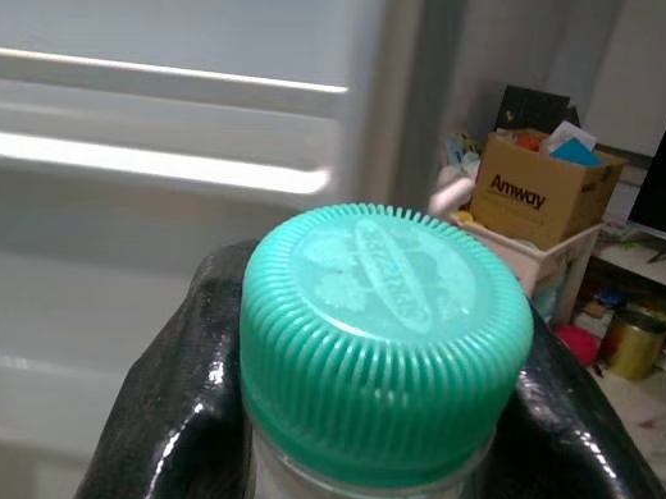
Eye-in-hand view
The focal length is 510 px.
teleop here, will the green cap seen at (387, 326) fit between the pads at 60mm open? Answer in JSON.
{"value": true}

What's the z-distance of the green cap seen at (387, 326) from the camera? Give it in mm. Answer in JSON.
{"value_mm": 57}

